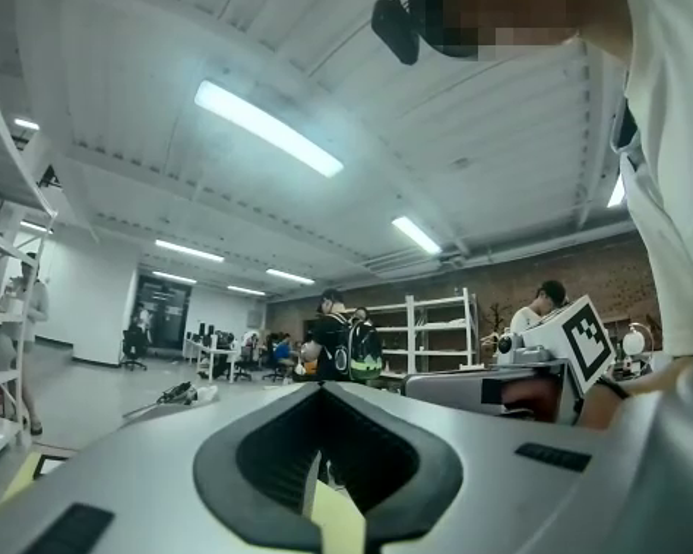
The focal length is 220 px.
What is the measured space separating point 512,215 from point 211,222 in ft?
15.795

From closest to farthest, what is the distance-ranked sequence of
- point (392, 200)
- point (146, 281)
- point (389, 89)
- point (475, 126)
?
point (389, 89) → point (475, 126) → point (392, 200) → point (146, 281)

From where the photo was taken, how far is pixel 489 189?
244.1 centimetres

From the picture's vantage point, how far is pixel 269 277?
524.3 centimetres

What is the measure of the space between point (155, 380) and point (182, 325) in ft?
6.016

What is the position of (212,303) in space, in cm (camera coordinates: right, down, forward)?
(-335.6, 69.5, 497.2)

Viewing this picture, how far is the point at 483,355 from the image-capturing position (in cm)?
333.2

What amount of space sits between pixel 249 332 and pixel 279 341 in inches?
31.38

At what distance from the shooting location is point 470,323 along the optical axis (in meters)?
3.226

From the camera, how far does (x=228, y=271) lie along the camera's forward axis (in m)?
4.982

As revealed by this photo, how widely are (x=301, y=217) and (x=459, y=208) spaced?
227.5 cm

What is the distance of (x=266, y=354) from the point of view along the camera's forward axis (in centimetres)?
519.9

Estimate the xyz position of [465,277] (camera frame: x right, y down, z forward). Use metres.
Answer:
(2.250, 0.011, 3.986)

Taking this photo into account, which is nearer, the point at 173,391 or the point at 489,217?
the point at 173,391

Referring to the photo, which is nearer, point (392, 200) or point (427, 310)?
point (392, 200)

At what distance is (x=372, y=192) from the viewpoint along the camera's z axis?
8.634 feet

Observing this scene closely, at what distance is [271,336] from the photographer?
5.254 m

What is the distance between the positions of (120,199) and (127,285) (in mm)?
2516

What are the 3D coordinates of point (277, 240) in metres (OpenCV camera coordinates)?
(-1.293, -0.685, 3.959)

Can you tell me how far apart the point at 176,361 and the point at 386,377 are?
539.7 centimetres

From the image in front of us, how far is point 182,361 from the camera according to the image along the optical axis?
482.6 cm

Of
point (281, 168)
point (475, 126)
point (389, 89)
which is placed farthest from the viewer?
point (281, 168)

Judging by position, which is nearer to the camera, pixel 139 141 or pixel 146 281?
pixel 139 141
